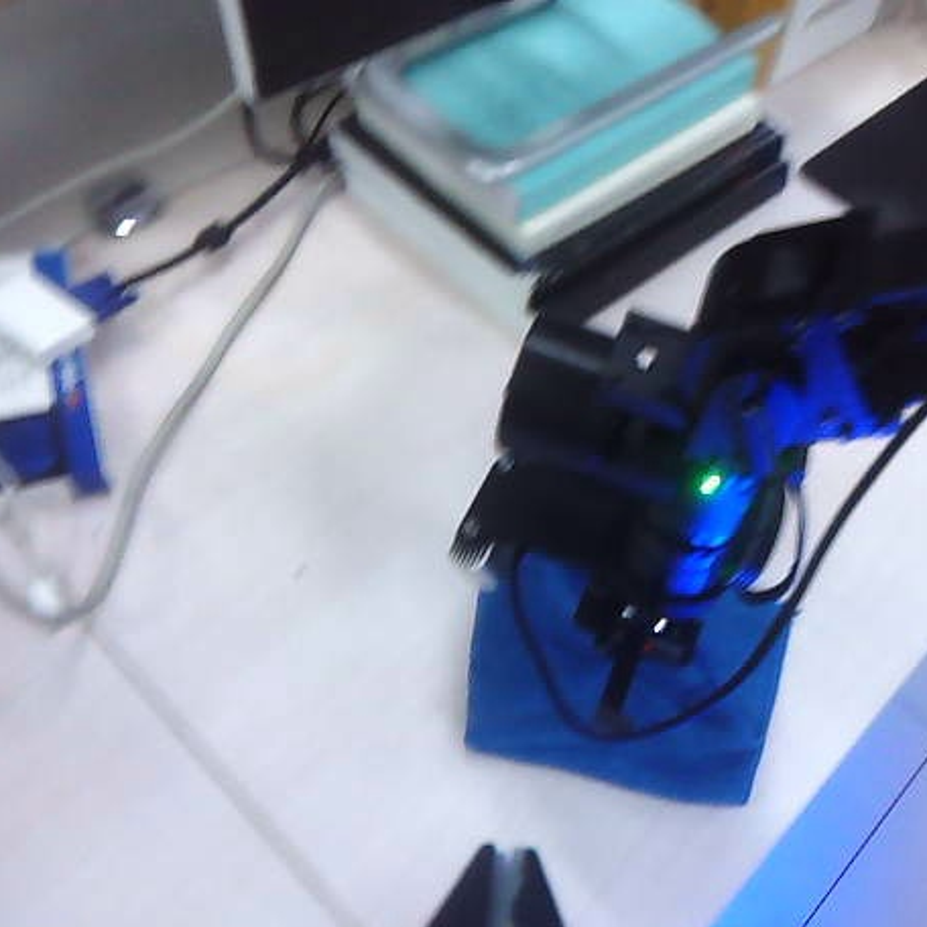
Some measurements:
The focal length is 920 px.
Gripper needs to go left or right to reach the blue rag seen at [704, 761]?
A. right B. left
A. right
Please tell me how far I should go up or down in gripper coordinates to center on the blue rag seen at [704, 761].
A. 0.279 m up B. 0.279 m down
B. 0.279 m down
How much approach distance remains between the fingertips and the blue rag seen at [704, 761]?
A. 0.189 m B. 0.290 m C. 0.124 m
B. 0.290 m
